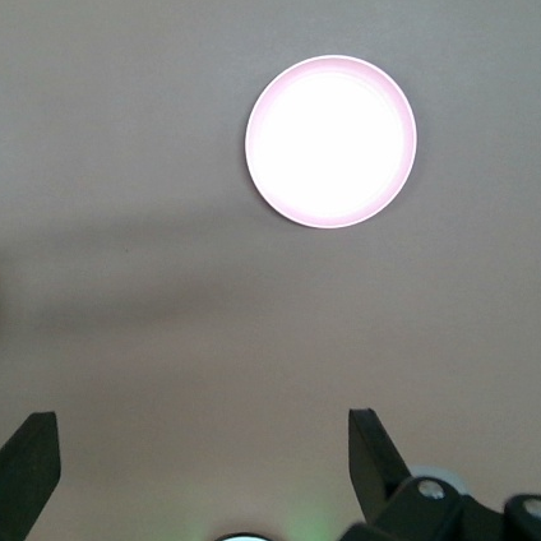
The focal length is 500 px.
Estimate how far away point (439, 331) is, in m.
0.639
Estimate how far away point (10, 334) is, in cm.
65.5
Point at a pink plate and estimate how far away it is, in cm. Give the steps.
Position in the image: (331, 142)
Endpoints: (331, 55), (331, 229)
Apparent size = 229 - 55 = 174 px
Physical size ≈ 20.0 cm
Distance = focal length · physical size / apparent size = 500 · 20.0 / 174 = 57.5 cm
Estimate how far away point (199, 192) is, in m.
0.611
